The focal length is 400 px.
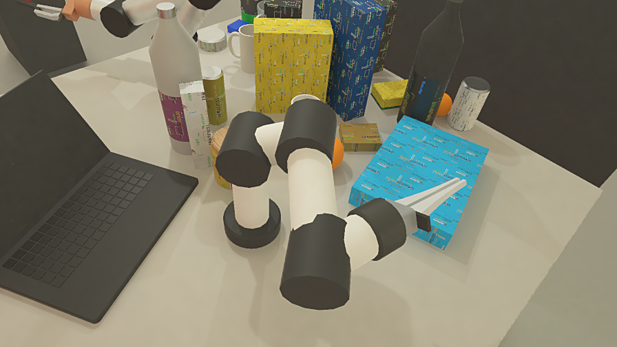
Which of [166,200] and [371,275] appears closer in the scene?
[371,275]

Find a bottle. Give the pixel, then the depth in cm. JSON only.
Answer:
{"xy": [433, 65], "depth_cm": 84.4}

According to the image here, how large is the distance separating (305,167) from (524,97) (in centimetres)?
99.4

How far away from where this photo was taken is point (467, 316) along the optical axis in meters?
0.661

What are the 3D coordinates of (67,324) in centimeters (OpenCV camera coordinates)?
(-36.8, 23.0, 60.6)

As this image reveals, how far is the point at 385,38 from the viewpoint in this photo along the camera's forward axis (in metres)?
1.083

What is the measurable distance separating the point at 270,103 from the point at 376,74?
1.174 feet

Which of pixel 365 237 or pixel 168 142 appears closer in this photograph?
pixel 365 237

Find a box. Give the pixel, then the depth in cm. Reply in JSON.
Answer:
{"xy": [420, 170], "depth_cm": 81.9}

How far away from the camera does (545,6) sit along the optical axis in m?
1.065

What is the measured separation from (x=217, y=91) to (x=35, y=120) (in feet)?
1.128

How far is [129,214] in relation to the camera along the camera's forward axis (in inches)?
29.09

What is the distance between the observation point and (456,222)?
73.1 centimetres

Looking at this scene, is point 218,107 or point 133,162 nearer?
point 133,162

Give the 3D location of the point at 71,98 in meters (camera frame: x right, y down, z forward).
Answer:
(-0.582, -0.186, 0.978)

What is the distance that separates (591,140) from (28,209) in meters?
1.385

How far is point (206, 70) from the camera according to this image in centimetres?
86.5

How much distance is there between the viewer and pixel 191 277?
67.4cm

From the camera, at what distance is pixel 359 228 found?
0.486m

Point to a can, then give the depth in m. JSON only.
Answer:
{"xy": [215, 95], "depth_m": 0.880}
